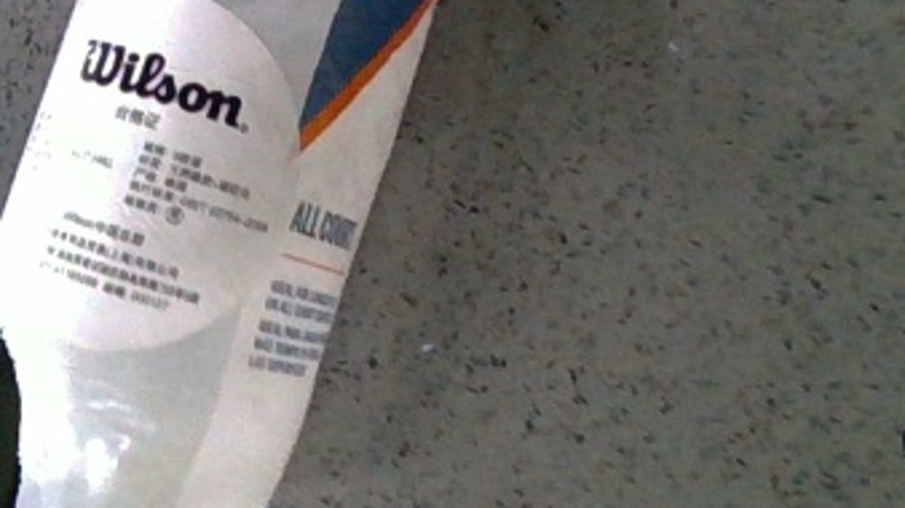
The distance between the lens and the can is 201 mm.
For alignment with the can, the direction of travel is left.
